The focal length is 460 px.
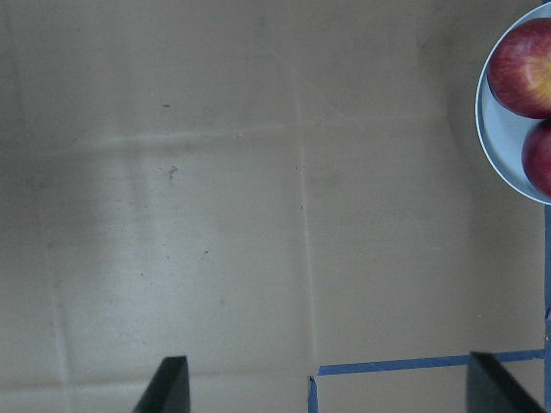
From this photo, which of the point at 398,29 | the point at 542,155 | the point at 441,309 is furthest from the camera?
the point at 441,309

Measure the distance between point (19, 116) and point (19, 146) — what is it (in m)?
0.027

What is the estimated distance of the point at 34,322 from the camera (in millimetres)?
457

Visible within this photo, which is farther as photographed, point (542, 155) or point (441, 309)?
point (441, 309)

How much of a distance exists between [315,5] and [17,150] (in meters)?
0.305

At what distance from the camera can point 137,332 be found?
0.456 m

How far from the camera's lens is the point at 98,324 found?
1.495 feet

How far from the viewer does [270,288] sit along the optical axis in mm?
446

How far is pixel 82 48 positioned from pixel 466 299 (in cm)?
43.1

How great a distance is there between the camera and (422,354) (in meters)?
0.451

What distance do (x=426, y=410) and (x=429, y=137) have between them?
0.903ft

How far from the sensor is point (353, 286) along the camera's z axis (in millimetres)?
443

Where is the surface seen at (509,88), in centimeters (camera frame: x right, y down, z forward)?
(18.6, -9.4, 35.6)

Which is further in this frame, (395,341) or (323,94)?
(395,341)

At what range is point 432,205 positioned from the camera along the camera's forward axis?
42.8 cm

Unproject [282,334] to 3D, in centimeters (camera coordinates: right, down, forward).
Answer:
(0.7, 12.7, 45.2)

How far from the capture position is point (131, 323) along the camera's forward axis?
0.455 meters

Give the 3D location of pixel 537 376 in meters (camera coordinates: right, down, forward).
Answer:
(0.263, 0.171, 0.450)

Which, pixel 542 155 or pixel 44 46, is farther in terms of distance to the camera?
pixel 44 46

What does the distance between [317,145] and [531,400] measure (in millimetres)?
329

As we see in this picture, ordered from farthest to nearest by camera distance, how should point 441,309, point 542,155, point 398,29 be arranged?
1. point 441,309
2. point 398,29
3. point 542,155

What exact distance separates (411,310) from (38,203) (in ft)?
1.222

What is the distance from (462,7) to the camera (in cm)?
39.9
